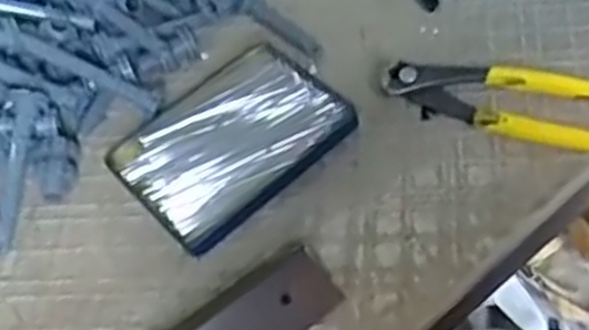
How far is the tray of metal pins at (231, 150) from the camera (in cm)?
48.5
